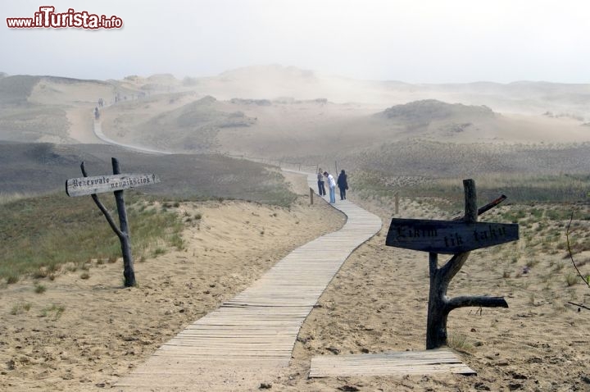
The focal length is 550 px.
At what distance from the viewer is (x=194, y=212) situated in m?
17.9

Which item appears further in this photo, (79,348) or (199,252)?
(199,252)

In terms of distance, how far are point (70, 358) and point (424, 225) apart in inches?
177

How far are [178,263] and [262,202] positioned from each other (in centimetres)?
1130

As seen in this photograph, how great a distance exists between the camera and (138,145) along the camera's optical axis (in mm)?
70875

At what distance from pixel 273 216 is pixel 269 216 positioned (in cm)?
32

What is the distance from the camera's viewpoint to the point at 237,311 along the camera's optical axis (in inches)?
334

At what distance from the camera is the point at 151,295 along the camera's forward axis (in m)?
9.89

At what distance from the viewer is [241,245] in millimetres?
15938

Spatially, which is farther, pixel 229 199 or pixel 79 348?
pixel 229 199

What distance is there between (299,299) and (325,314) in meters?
0.78

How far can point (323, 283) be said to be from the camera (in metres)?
10.5

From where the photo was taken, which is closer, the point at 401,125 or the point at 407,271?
the point at 407,271

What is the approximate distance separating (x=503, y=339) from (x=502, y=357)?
886 mm

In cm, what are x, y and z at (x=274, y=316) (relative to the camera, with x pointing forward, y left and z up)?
(816, 30, -179)

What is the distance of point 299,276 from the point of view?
1109cm

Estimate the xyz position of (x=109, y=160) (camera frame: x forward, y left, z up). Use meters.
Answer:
(45.09, 15.28, 2.93)

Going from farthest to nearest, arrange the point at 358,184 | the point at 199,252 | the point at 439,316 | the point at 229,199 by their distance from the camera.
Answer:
the point at 358,184 → the point at 229,199 → the point at 199,252 → the point at 439,316

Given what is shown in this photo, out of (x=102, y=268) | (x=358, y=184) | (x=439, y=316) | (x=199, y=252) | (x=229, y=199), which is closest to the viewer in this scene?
(x=439, y=316)

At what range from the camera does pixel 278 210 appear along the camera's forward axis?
22.9m

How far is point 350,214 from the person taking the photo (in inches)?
907

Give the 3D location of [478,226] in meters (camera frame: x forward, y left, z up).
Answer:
(6.20, -2.07, -0.35)

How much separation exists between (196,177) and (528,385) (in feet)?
115
